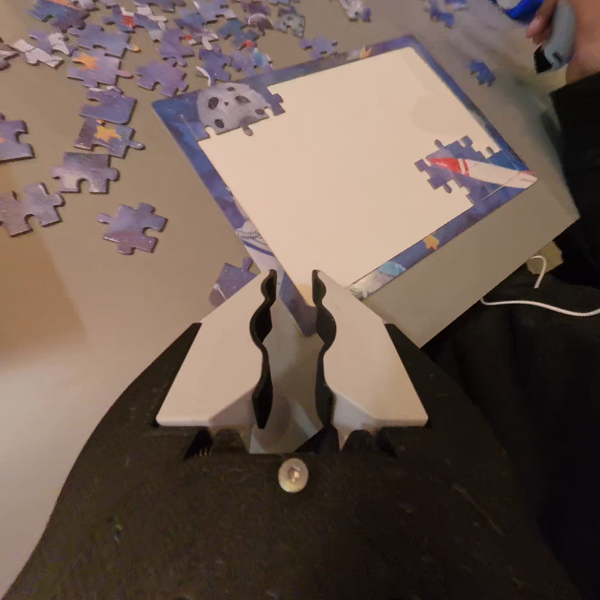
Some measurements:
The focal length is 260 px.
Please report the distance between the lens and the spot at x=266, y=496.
The spot at x=266, y=496 sits about 1.9 inches away.
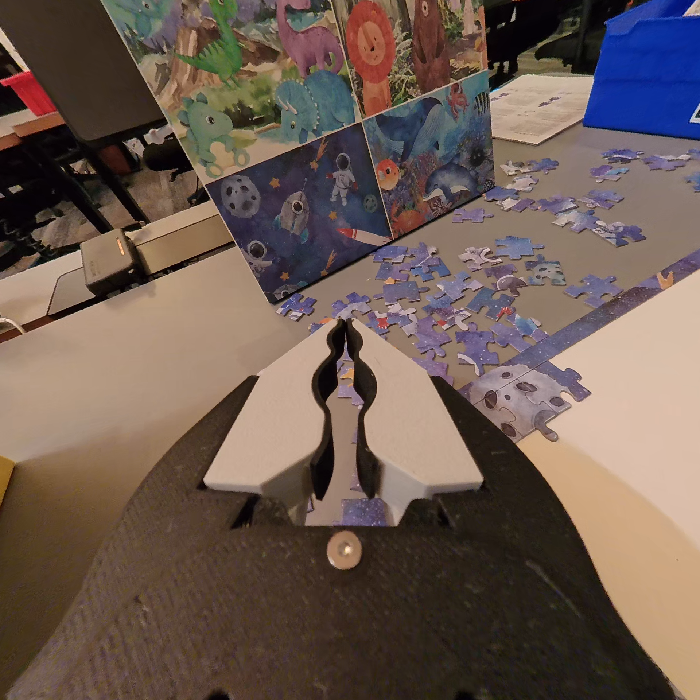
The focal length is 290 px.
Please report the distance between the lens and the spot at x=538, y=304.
The spot at x=538, y=304 sits about 9.3 inches away.
